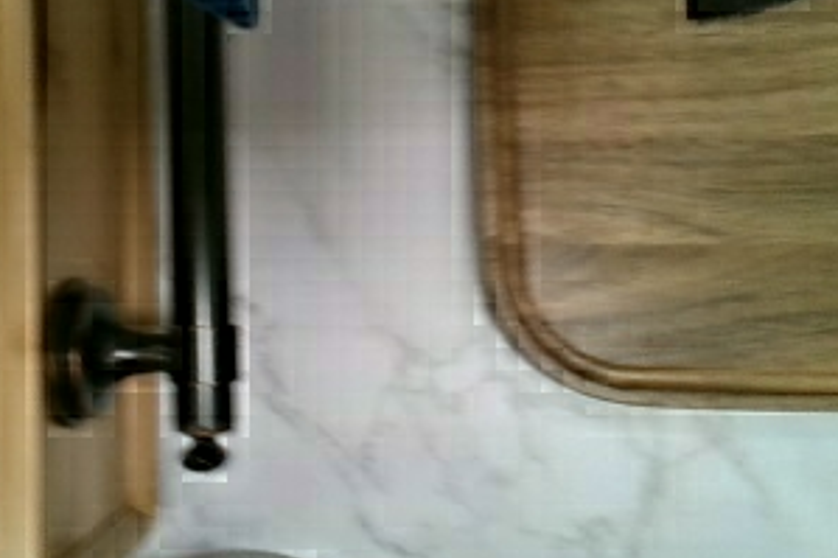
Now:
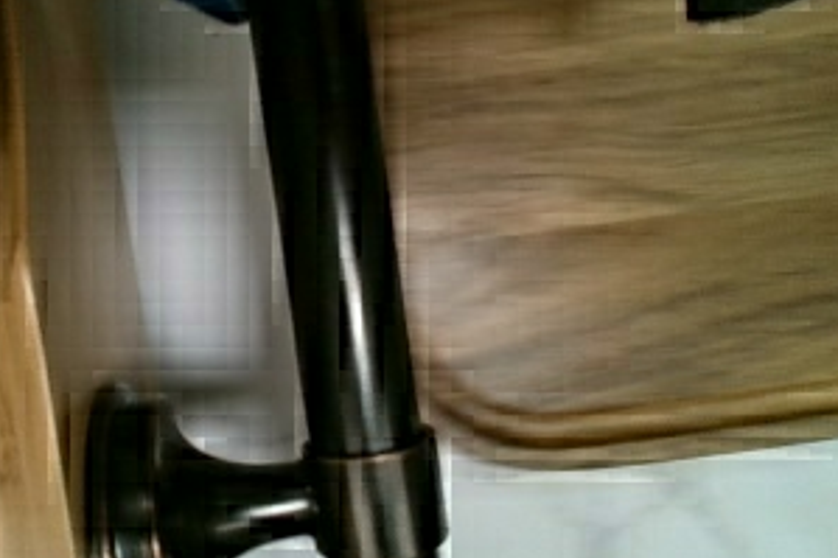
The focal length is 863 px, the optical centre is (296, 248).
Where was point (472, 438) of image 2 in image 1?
[564, 373]
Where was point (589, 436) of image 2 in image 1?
[647, 387]
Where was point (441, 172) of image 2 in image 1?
[556, 201]
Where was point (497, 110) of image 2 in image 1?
[596, 165]
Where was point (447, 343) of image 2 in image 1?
[552, 308]
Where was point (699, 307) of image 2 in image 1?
[730, 306]
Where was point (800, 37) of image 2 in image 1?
[809, 132]
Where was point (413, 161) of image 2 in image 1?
[538, 193]
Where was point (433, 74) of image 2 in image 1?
[555, 139]
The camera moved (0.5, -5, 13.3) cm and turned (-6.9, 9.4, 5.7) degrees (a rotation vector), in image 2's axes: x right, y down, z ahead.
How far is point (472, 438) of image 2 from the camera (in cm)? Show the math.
In image 1: (564, 373)
Lens distortion: small
Corrected for the turn = (564, 373) rotated by (6.9, -9.4, -5.7) degrees = (419, 246)
Parallax in y = 246 - 438 = -192 px
Pixels from centre = 246 - 248 = -2 px
Depth = (focal length * move down - pixels from centre * move ahead) / parallax = (863 * (-5) - (-2) * 13.3) / (-192) = (-4315 - (-26.6)) / (-192) = -4288.4 / (-192) = 22.3 cm
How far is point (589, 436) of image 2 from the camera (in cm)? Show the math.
In image 1: (647, 387)
Lens distortion: small
Corrected for the turn = (647, 387) rotated by (6.9, -9.4, -5.7) degrees = (495, 251)
Parallax in y = 251 - 436 = -185 px
Pixels from centre = 251 - 248 = 3 px
Depth = (focal length * move down - pixels from centre * move ahead) / parallax = (863 * (-5) - 3 * 13.3) / (-185) = (-4315 - 39.9) / (-185) = -4354.9 / (-185) = 23.5 cm
